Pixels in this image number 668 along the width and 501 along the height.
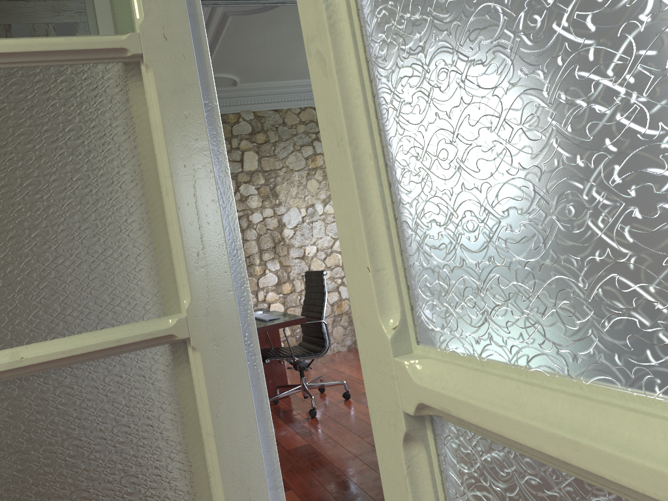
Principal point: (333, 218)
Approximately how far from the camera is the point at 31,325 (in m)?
0.80

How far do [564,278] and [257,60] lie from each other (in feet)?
17.8

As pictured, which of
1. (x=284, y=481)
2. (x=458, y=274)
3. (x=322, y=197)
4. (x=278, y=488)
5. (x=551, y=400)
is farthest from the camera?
(x=322, y=197)

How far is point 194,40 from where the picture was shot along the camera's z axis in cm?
91

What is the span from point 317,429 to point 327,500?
1093 mm

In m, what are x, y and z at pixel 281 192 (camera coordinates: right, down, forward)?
(-0.58, -0.28, 6.36)

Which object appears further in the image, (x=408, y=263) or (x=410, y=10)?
(x=408, y=263)

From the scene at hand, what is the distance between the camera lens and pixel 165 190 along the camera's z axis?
874mm

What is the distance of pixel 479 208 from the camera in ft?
0.86

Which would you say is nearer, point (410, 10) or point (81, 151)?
point (410, 10)

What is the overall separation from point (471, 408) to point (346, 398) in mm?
4409

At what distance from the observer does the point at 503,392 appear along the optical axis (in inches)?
10.1

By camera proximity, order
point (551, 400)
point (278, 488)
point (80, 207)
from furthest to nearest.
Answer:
point (278, 488) > point (80, 207) > point (551, 400)

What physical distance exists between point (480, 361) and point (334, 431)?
3773 millimetres

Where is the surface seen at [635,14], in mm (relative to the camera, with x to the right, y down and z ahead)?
(91, -62, 175)

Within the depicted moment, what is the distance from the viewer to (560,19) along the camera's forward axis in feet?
0.66

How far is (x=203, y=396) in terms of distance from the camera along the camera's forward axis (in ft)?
2.83

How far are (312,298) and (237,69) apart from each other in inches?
92.7

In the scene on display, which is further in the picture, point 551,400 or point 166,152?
point 166,152

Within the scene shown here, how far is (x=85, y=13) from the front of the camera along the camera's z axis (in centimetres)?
86

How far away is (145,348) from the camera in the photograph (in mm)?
847

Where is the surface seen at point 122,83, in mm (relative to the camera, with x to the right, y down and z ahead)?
(-319, -204, 871)

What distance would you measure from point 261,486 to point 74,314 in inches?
14.9
